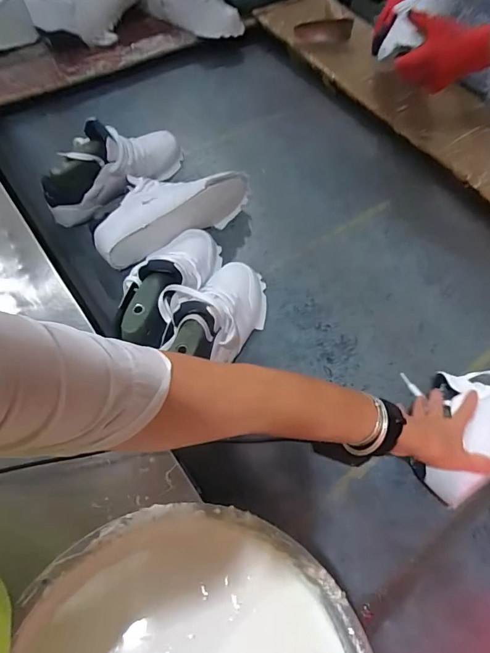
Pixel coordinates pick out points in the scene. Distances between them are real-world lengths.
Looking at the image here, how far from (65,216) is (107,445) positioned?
0.55m

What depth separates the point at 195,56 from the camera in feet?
3.07

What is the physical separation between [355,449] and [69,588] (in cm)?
29.7

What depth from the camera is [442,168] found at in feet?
2.70

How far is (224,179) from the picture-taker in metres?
0.66

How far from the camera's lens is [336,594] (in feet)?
1.18

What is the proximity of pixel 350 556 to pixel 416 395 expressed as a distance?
247 mm

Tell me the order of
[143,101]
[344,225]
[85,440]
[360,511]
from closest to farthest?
[85,440] < [360,511] < [344,225] < [143,101]

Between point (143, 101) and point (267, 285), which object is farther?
point (143, 101)

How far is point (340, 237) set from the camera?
28.65 inches

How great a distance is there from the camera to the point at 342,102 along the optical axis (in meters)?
0.93

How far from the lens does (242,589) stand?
0.37 metres

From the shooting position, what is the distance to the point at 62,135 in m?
0.75

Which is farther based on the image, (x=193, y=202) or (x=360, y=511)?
(x=193, y=202)

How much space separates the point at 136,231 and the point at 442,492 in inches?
21.81

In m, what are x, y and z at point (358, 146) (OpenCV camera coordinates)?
(0.245, -0.386, 0.859)

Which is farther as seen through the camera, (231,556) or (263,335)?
(263,335)

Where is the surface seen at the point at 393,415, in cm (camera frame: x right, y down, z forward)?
(15.2, 9.1, 41.0)

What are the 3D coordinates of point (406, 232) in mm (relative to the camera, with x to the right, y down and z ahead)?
(303, -175, 747)

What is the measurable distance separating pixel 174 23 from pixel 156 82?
25.9cm

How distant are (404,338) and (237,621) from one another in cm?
46.3

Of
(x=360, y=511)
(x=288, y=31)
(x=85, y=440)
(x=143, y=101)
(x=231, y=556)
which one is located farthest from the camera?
(x=288, y=31)

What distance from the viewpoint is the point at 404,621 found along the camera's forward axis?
459mm
